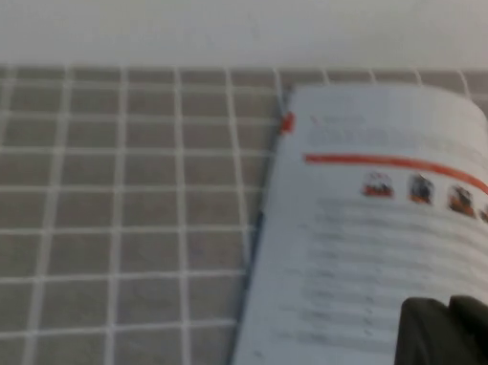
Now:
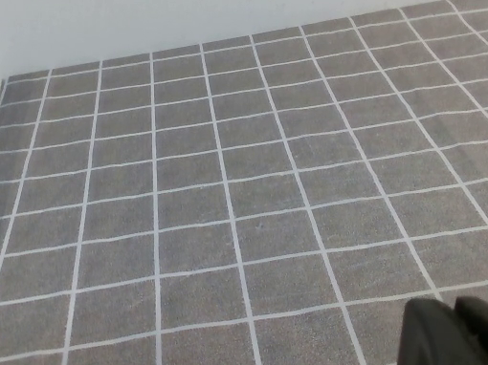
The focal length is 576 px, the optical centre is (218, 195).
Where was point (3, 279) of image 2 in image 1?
out of view
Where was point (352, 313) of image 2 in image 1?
out of view
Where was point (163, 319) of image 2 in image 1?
out of view
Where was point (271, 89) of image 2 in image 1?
[183, 157]
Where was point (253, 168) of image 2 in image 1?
[150, 266]
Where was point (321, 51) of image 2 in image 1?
[240, 112]
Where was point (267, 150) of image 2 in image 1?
[168, 244]
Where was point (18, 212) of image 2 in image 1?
out of view
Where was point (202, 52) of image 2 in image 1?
[121, 83]
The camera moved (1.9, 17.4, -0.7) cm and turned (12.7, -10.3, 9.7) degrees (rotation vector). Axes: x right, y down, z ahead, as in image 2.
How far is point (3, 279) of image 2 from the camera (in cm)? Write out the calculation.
Same point in image 1: out of view, so can't triangulate
Depth by eye ≈ 36.7 cm
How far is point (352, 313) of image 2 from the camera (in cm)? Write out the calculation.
Same point in image 1: out of view, so can't triangulate
Depth by eye ≈ 31.8 cm
